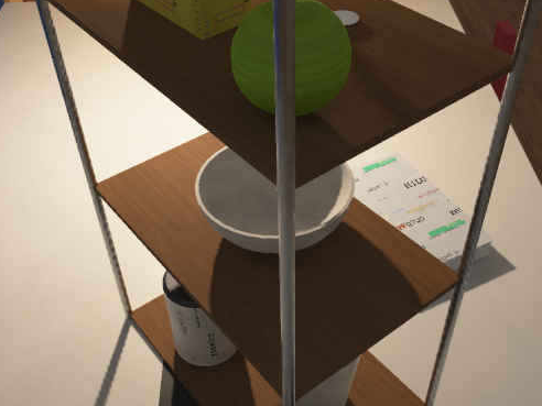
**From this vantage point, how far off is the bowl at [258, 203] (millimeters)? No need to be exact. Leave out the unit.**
601

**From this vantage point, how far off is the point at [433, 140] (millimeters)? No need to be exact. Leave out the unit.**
1011

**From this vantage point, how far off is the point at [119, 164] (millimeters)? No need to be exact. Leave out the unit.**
988

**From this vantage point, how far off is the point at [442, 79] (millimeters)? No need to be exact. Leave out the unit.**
385

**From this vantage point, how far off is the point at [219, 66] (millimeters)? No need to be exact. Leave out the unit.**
403

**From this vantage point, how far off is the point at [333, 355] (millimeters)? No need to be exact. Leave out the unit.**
480

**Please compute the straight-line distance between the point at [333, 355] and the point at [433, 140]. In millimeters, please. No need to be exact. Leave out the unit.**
606

